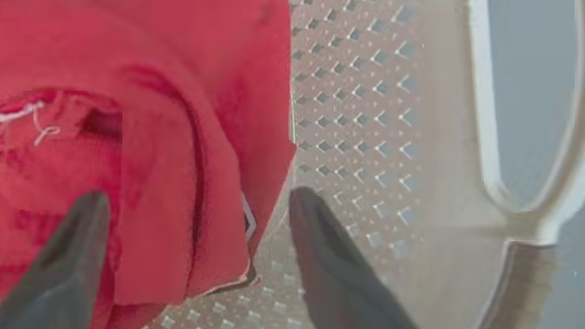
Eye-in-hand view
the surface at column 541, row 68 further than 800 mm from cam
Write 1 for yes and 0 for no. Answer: 0
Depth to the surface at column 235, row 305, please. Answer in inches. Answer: ~8.7 in
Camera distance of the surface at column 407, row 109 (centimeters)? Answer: ~20.3 cm
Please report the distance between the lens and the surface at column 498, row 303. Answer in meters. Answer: ~0.158 m
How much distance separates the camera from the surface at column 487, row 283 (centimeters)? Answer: ~16.3 cm
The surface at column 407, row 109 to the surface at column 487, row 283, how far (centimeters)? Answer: ~7.5 cm
